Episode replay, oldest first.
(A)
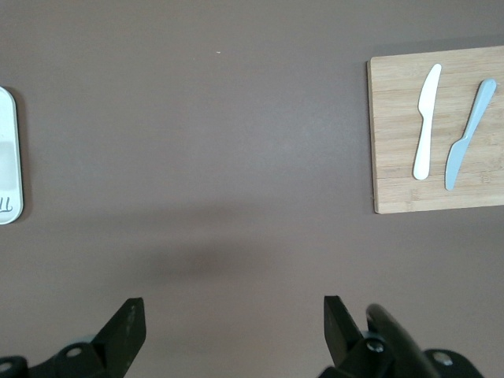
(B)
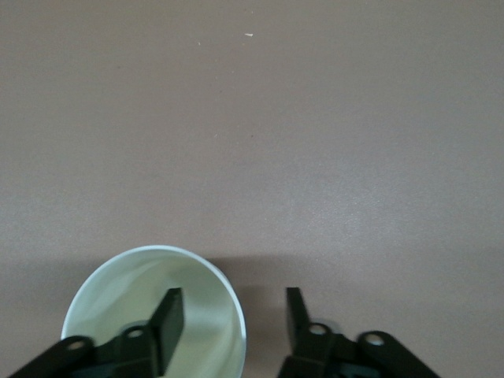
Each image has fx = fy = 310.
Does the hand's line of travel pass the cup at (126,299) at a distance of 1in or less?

Nope

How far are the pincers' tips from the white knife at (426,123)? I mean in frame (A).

Approximately 16.9in

